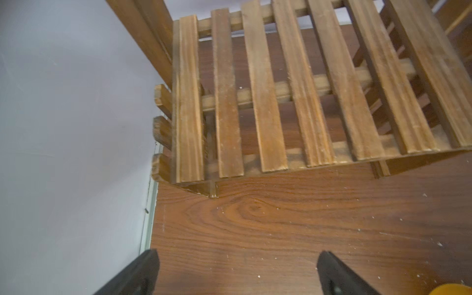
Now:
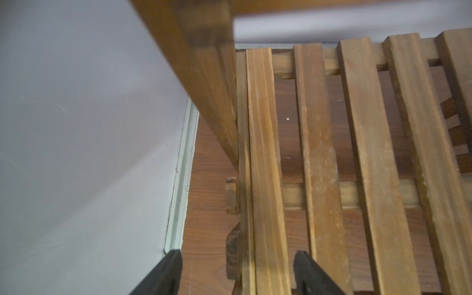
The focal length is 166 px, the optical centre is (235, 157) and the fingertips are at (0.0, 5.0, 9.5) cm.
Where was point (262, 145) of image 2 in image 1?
[187, 72]
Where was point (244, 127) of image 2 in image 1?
[177, 64]
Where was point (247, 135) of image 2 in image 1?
[178, 68]
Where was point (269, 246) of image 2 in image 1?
[189, 129]
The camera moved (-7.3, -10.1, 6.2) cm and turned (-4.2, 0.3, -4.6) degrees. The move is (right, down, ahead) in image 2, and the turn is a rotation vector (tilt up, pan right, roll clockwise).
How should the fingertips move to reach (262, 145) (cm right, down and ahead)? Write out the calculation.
In image 1: (187, 72)
Lens distortion: small, but non-square pixels can throw off triangulation
Depth by eye ≈ 11.7 cm
Right of the camera = (x − centre x) × depth ÷ focal length = (262 − 235) × 11.7 ÷ 166 = 1.9 cm
Down from the camera = (y − centre y) × depth ÷ focal length = (145 − 157) × 11.7 ÷ 166 = -0.8 cm
Offset = (right, down, depth) − fingertips = (1.9, -0.8, 11.7) − (0.0, 5.0, 9.5) = (1.9, -5.8, 2.2) cm
Would the fingertips close on that exact spot? no
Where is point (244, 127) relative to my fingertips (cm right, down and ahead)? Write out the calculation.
In image 1: (177, 64)
Lens distortion: small
With the camera's turn undone = (177, 64) rotated by (4.2, -0.3, 4.6) degrees = (182, 42)
Shift in y = 42 − 127 = -85 px
Pixels from centre = 42 − 157 = -115 px
Depth = (focal length × move down − pixels from centre × move ahead) ÷ shift = (166 × (-10.1) − (-115) × 6.2) ÷ (-85) = (-1676.6 − (-713)) ÷ (-85) = -963.6 ÷ (-85) = 11.3 cm
Right of the camera ≈ 0.6 cm
Down from the camera ≈ -1.9 cm
Offset = (right, down, depth) − fingertips = (0.6, -1.9, 11.3) − (0.0, 5.0, 9.5) = (0.6, -6.9, 1.8) cm
Would the fingertips close on that exact spot? no
